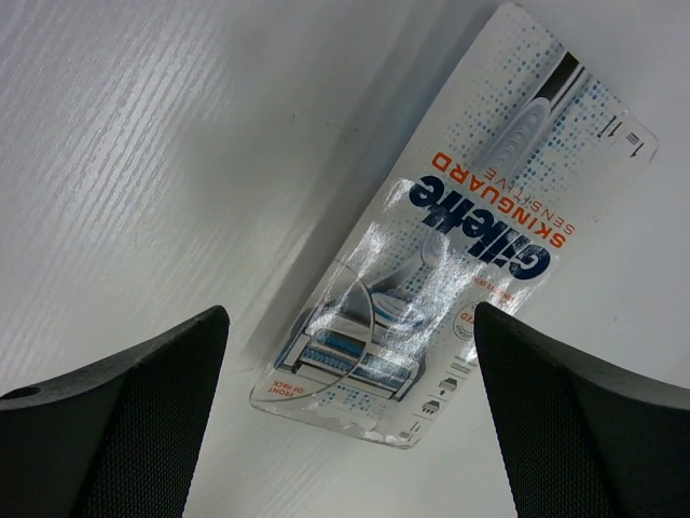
1. Report the depth value at the surface at 595,239.
about 22.9 centimetres
2. In this picture, how far from the camera is the surface at 408,386?
about 21.6 centimetres
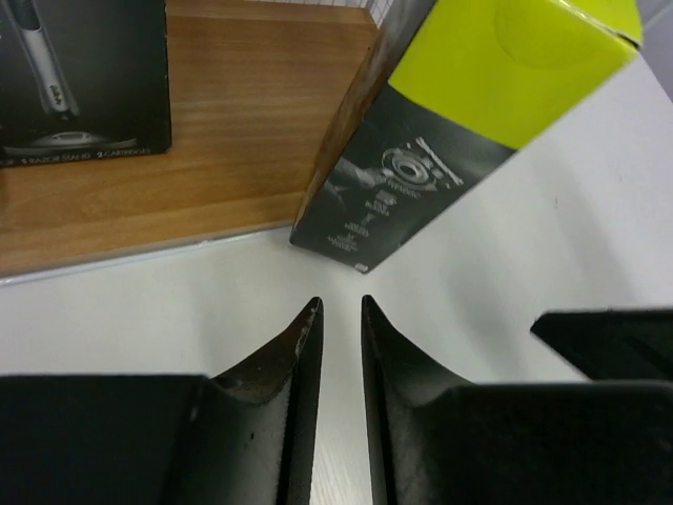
3. Report the depth value at the surface at 207,67.
about 28.0 centimetres
4. In this picture, how far from the camera is the surface at 326,307?
about 25.8 centimetres
